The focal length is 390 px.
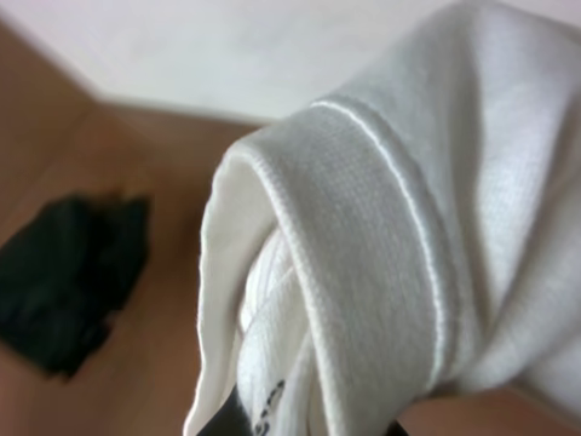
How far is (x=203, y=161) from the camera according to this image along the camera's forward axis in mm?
608

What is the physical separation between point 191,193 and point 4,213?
21.14 inches

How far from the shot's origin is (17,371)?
584mm

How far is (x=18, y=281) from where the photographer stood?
1.930 ft

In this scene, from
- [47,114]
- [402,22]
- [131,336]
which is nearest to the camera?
[402,22]

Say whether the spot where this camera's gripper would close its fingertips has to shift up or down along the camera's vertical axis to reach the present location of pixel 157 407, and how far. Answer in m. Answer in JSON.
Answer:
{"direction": "down", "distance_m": 0.173}

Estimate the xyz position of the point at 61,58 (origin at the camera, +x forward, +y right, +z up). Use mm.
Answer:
(793, -456, 317)

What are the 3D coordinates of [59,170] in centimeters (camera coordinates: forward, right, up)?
(84.9, -48.9, 10.2)

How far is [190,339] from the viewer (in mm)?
455

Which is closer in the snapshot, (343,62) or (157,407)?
(343,62)

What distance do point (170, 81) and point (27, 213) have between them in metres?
0.458

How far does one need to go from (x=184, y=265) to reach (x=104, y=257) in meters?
0.144

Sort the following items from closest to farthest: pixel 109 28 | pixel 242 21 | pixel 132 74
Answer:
pixel 242 21 → pixel 109 28 → pixel 132 74

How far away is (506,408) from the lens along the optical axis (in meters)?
0.280

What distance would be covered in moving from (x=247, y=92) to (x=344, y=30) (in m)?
0.211

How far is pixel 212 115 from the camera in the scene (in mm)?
648

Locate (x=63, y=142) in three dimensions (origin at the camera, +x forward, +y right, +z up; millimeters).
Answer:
(903, -512, 171)

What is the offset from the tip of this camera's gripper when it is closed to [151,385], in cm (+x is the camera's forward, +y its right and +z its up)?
(35.6, -16.1, -15.6)

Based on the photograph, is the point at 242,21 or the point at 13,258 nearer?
the point at 242,21

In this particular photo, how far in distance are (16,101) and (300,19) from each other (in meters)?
0.751

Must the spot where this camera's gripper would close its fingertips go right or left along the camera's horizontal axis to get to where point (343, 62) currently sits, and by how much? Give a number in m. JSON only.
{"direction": "right", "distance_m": 0.046}

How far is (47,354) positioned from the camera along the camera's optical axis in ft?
1.714

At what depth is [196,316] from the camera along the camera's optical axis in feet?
1.534

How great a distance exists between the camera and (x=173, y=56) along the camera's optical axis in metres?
0.528

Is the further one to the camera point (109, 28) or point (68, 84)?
point (68, 84)

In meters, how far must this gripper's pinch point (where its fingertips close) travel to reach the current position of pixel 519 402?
0.265

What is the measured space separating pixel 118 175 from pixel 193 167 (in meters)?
0.190
